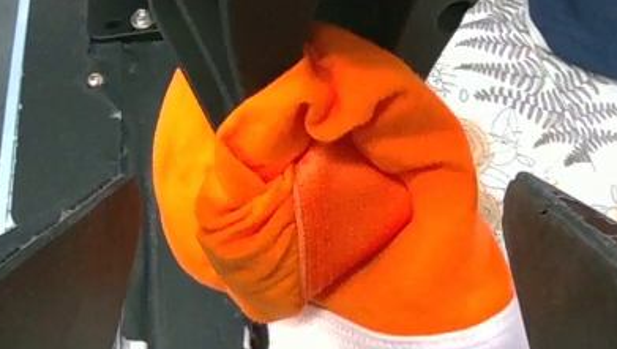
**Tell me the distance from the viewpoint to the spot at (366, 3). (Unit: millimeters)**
144 mm

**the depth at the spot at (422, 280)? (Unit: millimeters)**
154 mm

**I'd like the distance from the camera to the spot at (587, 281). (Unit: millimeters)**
103 mm

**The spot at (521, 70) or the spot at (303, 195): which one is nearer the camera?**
the spot at (303, 195)

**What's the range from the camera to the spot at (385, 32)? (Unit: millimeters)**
143 mm

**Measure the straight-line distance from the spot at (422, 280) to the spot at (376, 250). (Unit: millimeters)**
13 mm

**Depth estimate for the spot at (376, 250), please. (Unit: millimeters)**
161 mm

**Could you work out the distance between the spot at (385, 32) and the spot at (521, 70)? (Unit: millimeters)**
286 mm

